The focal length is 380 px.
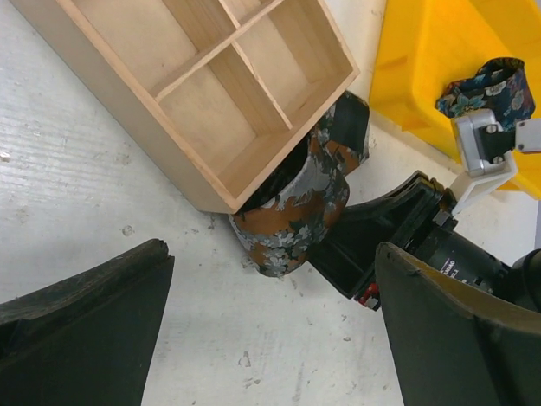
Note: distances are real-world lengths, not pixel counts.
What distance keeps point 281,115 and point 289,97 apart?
0.06 meters

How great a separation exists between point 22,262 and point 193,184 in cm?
10.4

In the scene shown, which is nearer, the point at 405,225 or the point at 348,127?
the point at 405,225

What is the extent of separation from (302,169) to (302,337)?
0.562 feet

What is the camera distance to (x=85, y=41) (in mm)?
186

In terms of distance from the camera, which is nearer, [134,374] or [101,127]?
[134,374]

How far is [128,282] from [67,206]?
0.461 feet

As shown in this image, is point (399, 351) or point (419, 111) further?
point (419, 111)

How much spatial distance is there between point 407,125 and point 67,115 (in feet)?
1.04

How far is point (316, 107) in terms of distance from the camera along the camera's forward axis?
277mm

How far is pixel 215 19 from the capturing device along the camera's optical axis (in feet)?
0.78

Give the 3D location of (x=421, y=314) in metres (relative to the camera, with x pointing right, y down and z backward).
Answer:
(0.039, 0.029, -0.095)

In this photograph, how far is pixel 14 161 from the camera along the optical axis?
8.23 inches

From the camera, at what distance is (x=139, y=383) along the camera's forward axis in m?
0.12

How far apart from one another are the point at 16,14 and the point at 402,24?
313 millimetres

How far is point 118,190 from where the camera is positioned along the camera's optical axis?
24.2cm

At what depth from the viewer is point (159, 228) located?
25.8cm

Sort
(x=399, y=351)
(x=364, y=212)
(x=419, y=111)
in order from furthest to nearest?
1. (x=419, y=111)
2. (x=364, y=212)
3. (x=399, y=351)

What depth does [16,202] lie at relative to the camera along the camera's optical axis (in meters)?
0.21

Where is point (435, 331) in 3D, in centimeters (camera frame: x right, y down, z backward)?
(3.9, 3.0, -8.7)

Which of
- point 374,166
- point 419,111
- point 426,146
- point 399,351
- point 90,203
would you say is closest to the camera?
point 399,351

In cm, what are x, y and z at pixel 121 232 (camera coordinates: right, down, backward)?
(-9.6, 1.9, -24.4)

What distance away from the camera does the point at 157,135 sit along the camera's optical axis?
0.22 meters
